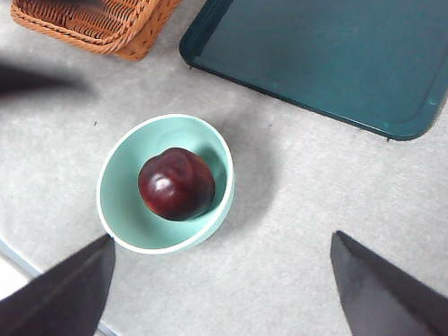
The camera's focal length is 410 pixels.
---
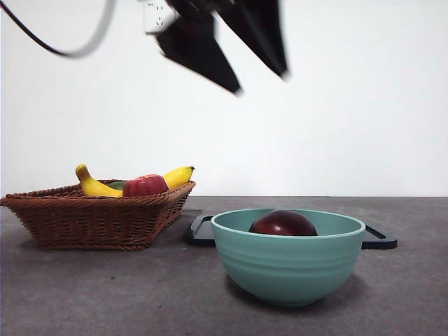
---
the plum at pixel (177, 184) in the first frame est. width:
6.0 centimetres
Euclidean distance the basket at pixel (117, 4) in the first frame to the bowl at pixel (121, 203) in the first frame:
28.4 centimetres
